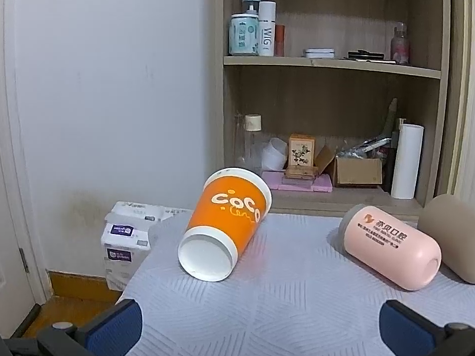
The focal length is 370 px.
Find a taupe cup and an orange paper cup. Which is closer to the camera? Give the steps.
Taupe cup: pixel (474, 244), depth ~ 35.5 cm
Orange paper cup: pixel (233, 204), depth ~ 41.6 cm
Comparison: 35.5 < 41.6
Closer to the camera: taupe cup
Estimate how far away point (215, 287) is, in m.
0.38
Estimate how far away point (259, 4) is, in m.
0.76
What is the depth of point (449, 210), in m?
0.41
